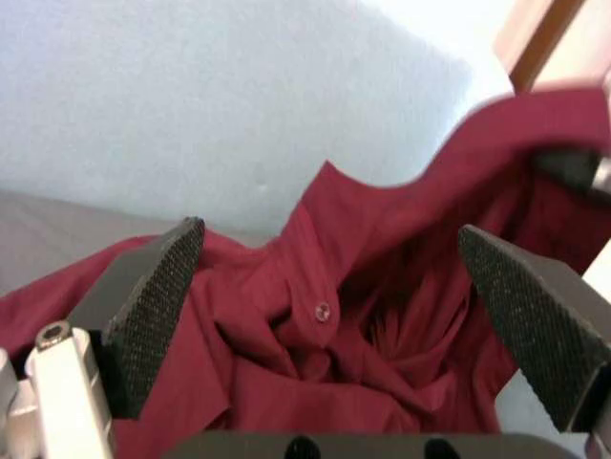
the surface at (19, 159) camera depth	43.0 cm.
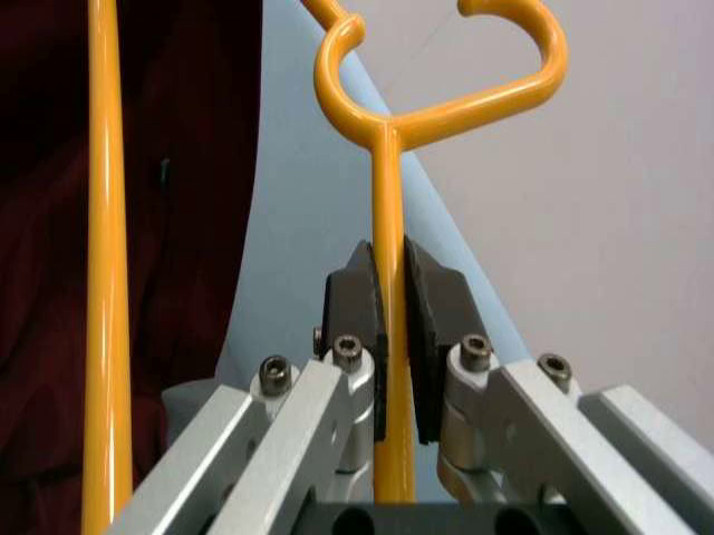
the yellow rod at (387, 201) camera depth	13.3 cm.
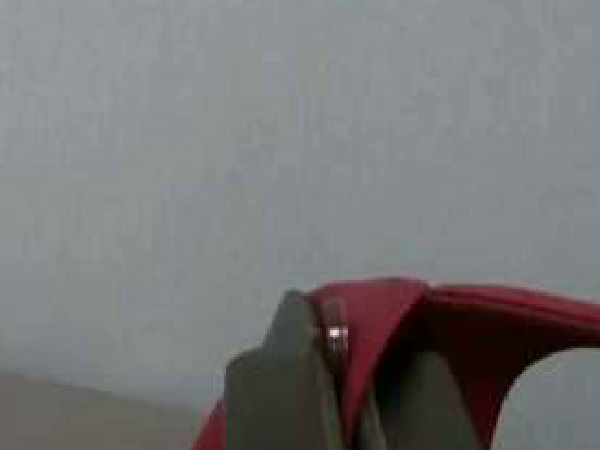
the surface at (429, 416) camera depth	10.8 cm.
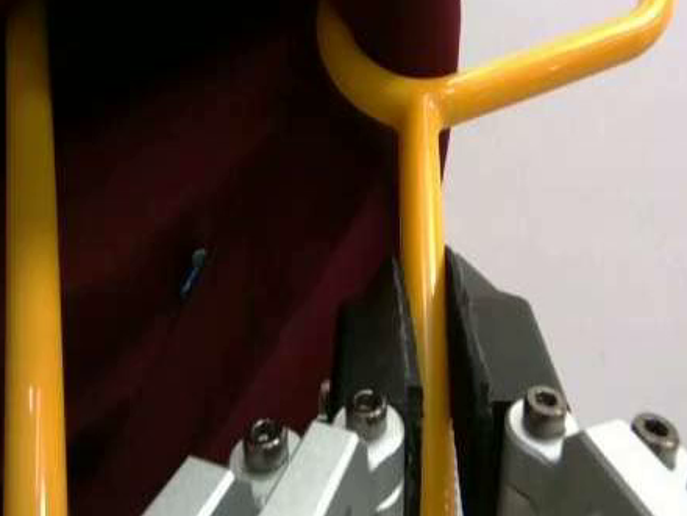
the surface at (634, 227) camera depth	51.5 cm.
